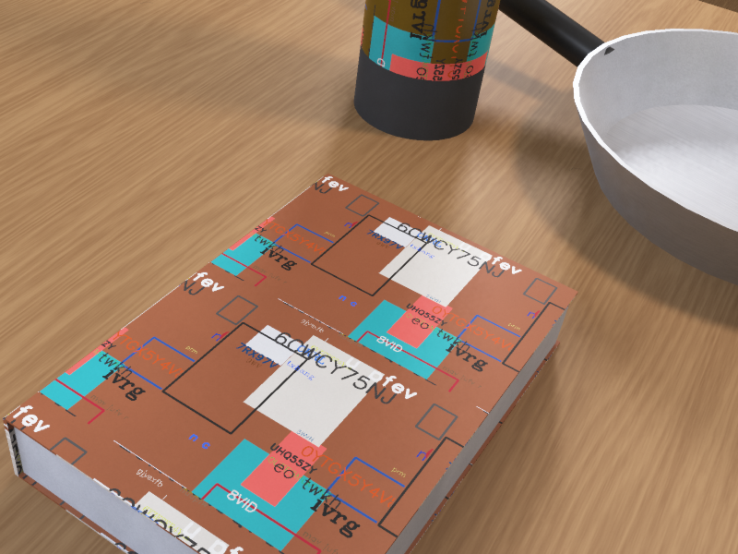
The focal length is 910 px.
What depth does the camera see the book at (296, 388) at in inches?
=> approximately 13.4 in
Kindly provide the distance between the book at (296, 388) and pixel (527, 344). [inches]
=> approximately 3.9 in
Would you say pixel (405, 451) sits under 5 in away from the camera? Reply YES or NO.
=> NO
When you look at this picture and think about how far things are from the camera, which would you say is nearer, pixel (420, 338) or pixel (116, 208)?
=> pixel (420, 338)
